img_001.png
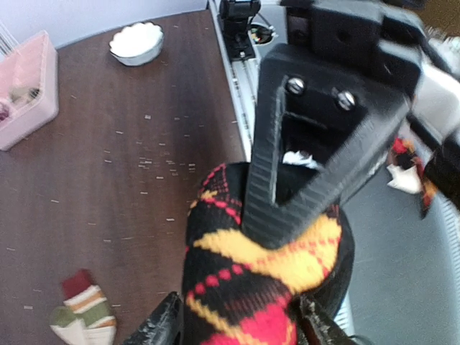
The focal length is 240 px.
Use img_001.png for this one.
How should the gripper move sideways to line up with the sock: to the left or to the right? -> Left.
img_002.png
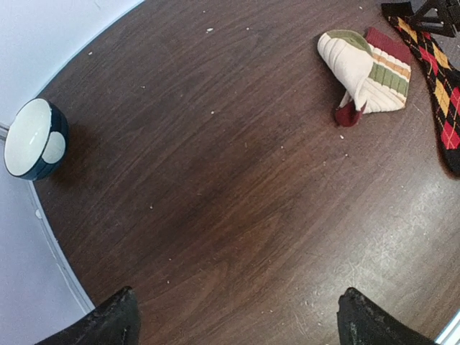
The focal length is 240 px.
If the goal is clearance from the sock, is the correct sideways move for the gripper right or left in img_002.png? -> Left.
